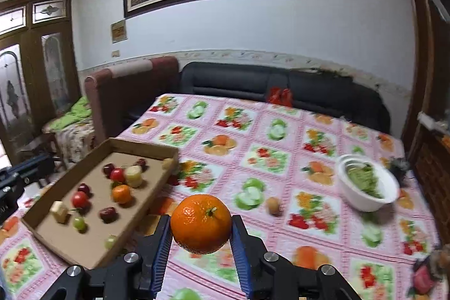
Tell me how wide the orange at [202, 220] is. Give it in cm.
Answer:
3.4 centimeters
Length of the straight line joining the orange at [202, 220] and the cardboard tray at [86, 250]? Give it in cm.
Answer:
23.9 centimeters
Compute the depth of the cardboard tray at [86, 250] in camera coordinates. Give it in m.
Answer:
0.241 meters
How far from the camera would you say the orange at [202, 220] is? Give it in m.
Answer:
0.102 meters
